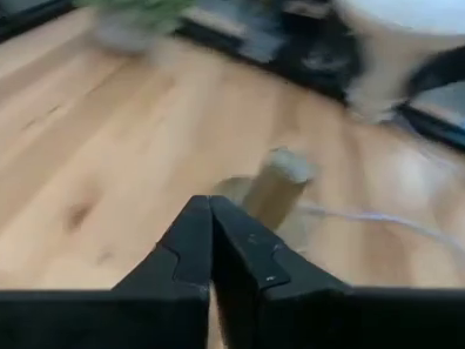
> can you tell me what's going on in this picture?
it's a blurry view of a black gripper in front of a stubby tan object on a tabletop, with a pale cord to one side and some plant leaves and other items in the background.
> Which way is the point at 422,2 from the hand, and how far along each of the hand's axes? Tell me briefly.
I'd say 13cm to the right, 6cm up and 14cm forward.
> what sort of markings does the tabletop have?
it has light and darker brown streaks and patches, like wood grain.
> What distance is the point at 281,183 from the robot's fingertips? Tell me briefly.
Something like 21cm.
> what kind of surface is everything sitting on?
it looks like a light brown wooden table.
